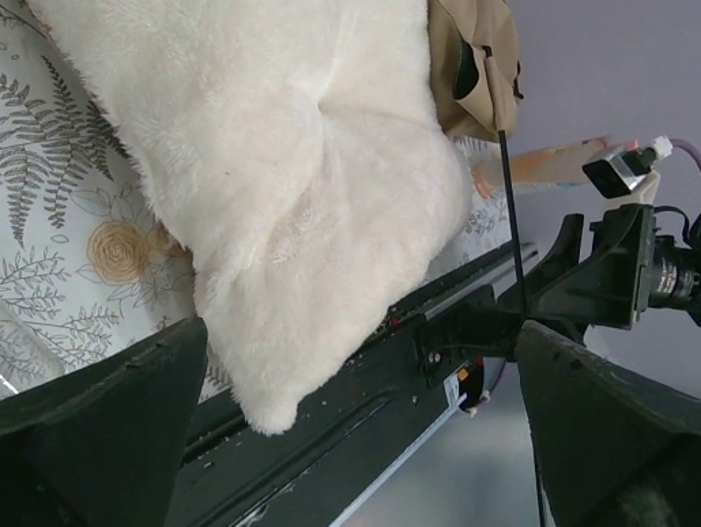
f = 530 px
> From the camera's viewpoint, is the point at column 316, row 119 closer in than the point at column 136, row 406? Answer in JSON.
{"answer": false}
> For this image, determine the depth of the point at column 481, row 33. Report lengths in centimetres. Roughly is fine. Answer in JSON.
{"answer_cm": 49}
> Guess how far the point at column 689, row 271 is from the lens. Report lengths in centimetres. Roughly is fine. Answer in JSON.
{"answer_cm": 43}
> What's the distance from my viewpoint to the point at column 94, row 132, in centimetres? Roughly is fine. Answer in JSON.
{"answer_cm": 33}
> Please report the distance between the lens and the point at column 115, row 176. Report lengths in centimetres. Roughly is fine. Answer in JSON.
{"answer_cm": 34}
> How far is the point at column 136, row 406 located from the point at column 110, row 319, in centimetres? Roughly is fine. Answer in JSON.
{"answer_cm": 25}
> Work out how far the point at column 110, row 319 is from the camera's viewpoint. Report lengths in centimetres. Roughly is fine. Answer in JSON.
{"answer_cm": 33}
